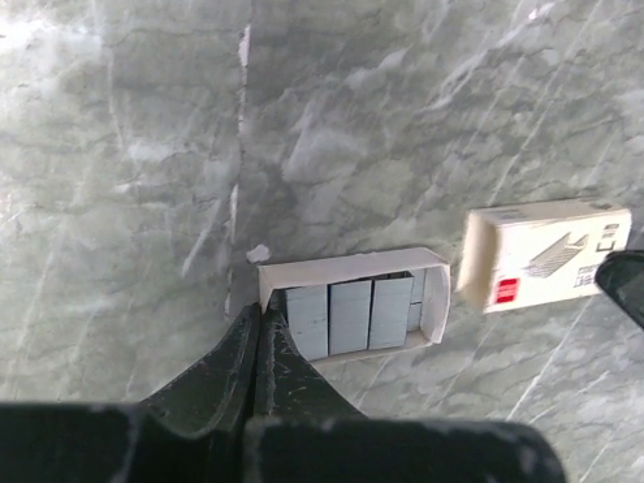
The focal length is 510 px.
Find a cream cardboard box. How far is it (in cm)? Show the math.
Position in the image: (530, 254)
Edge pixels: (462, 263), (626, 244)
Size in pixels = √((626 − 462)² + (263 − 244)²) = 165 px
True size ≈ 5.6 cm
Distance from the camera = focal length × true size / size in pixels = 510 × 5.6 / 165 = 17.3 cm
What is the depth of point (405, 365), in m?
0.187
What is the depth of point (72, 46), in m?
0.115
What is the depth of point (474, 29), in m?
0.143
